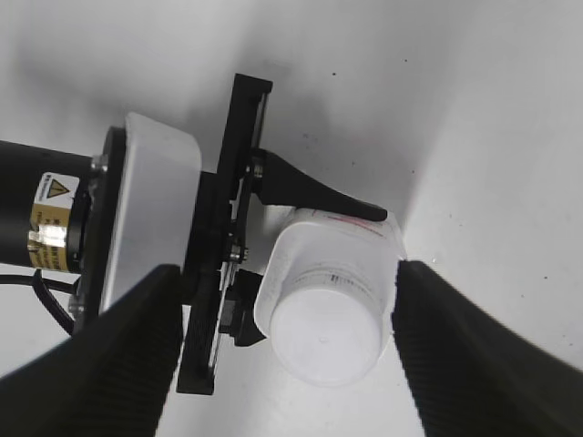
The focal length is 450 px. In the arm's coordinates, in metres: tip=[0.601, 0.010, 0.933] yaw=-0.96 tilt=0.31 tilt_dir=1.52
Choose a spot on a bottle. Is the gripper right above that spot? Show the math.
Bottle: pixel (342, 250)
Spot straight below the gripper: (322, 231)
Error right in the image ≈ 0.008 m
Error up in the image ≈ -0.006 m
Image right, in the arm's axes = (cos(yaw), sin(yaw)) = (cos(-0.96), sin(-0.96)) = (0.574, -0.819)
Image up, in the arm's axes = (-sin(yaw), cos(yaw)) = (0.819, 0.574)
Move = error right × image right + error up × image up = 0.008 × (0.574, -0.819) + (-0.006) × (0.819, 0.574) = (0.000, -0.010) m
New position = tip + move = (0.601, 0.010) + (0.000, -0.010) = (0.601, 0.000) m
Distance to move = √(0.000² + (-0.010)²) = 0.010 m
Lined up (within 0.02 m)? 0.010 < 0.02, so yes
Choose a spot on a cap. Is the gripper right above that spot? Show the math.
Cap: pixel (326, 334)
Spot straight below the gripper: (322, 231)
Error right in the image ≈ 0.007 m
Error up in the image ≈ -0.025 m
Image right, in the arm's axes = (cos(yaw), sin(yaw)) = (cos(-0.96), sin(-0.96)) = (0.574, -0.819)
Image up, in the arm's axes = (-sin(yaw), cos(yaw)) = (0.819, 0.574)
Move = error right × image right + error up × image up = 0.007 × (0.574, -0.819) + (-0.025) × (0.819, 0.574) = (-0.016, -0.020) m
New position = tip + move = (0.601, 0.010) + (-0.016, -0.020) = (0.585, -0.010) m
Distance to move = √((-0.016)² + (-0.020)²) = 0.026 m
Lined up (within 0.02 m)? 0.026 ≥ 0.02, so no
